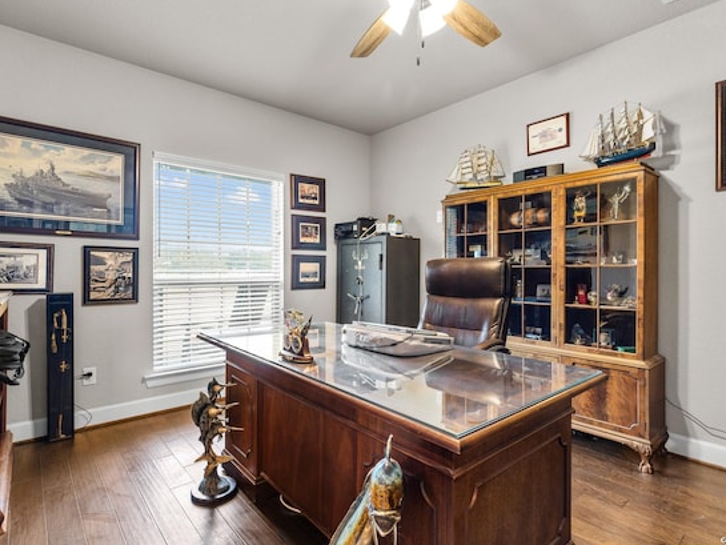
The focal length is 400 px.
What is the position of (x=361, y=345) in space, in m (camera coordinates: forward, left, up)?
(1.89, 0.01, -0.34)

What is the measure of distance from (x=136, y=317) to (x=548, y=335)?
10.3 feet

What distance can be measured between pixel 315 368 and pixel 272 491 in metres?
0.96

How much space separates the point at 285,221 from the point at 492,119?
2156 millimetres

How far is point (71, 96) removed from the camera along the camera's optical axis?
281cm

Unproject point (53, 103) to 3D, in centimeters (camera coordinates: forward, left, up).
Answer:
(275, 219, 119)

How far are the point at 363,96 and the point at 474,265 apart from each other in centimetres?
210

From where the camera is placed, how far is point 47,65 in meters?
2.71

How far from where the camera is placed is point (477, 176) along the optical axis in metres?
3.45

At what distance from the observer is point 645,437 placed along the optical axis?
242cm

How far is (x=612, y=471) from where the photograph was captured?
2401mm

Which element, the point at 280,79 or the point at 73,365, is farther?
the point at 280,79

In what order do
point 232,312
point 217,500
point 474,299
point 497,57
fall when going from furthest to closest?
point 232,312, point 497,57, point 474,299, point 217,500

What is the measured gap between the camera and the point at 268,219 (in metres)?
3.92

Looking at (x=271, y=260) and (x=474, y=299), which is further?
(x=271, y=260)

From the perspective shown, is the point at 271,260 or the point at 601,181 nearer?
the point at 601,181

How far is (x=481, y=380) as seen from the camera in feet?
4.55

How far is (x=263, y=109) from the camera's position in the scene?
3.85 meters

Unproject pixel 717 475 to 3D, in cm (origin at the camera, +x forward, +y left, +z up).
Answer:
(239, -204, -117)

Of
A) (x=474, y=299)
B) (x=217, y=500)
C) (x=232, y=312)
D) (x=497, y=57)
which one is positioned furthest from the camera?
(x=232, y=312)

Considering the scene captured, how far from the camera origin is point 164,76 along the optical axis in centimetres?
324

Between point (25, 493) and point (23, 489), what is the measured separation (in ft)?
0.19

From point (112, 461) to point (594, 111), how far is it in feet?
13.2
